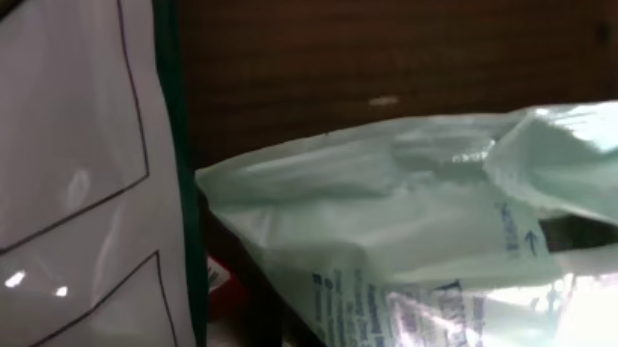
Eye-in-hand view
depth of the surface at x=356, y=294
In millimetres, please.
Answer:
84
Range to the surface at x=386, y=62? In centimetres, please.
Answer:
8.0
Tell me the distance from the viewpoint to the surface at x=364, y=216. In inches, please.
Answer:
3.4
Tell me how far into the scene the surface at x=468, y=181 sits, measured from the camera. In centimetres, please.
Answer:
9.4
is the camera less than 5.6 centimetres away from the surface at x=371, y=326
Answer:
no
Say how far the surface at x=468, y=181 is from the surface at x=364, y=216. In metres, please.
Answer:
0.023
